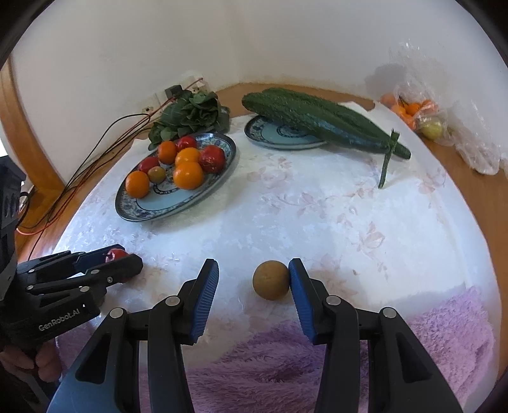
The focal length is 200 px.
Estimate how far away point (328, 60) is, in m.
0.364
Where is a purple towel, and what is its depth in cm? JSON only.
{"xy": [272, 372], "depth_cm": 8.8}
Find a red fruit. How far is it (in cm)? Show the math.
Location: (212, 158)
Edges: (209, 173), (215, 145)
Apparent size = √((215 − 209)² + (173 − 145)²) = 29 px
Actual size ≈ 3.2 cm
Distance from the camera = focal length × actual size ÷ apparent size = 200 × 3.2 ÷ 29 = 22.1 cm
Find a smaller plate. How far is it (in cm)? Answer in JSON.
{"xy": [269, 134], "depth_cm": 26.8}
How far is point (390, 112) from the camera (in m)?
0.239
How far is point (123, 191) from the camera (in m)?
0.231
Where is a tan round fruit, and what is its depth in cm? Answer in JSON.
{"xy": [270, 280], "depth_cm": 11.4}
